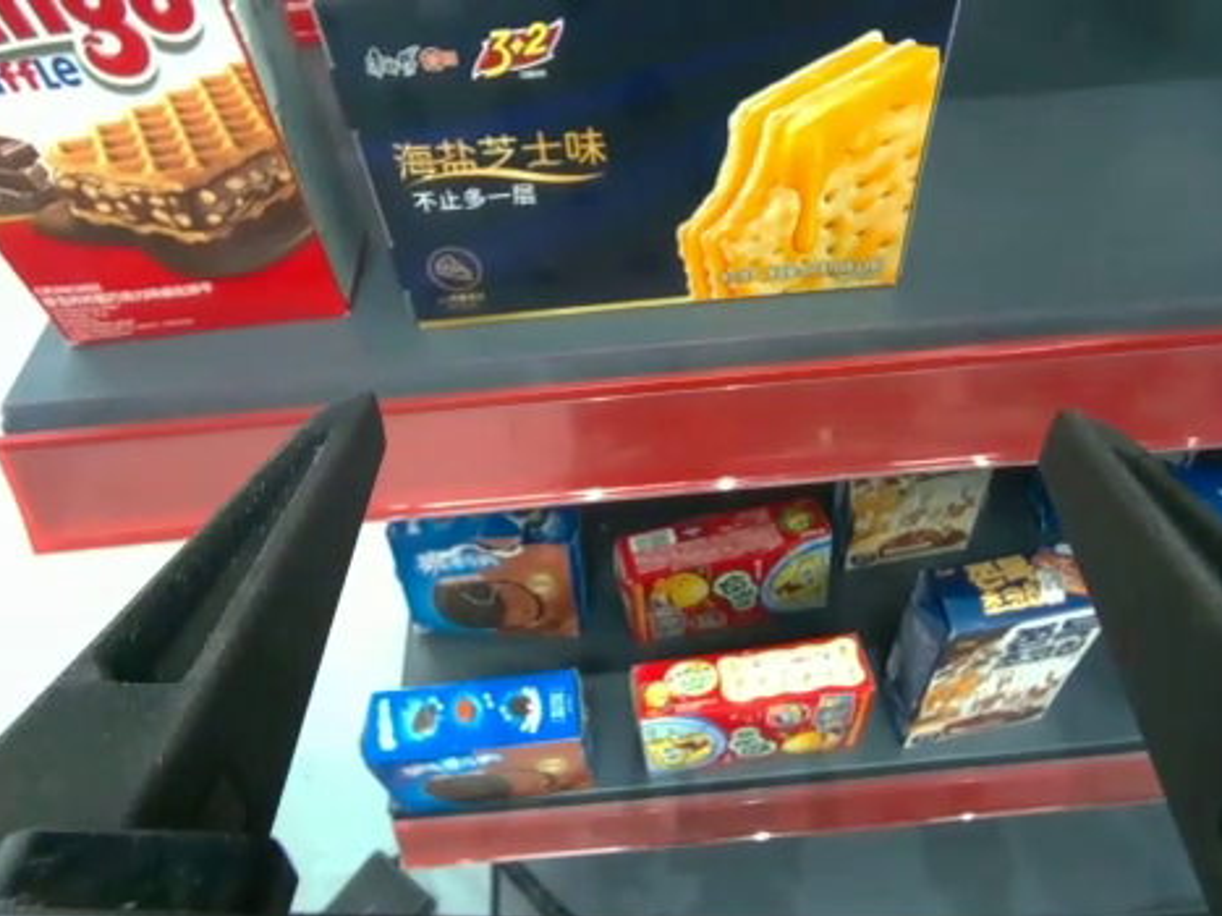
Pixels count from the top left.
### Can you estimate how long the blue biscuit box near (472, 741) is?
12.8 cm

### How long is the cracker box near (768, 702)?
14.3 cm

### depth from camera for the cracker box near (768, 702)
52.4 cm

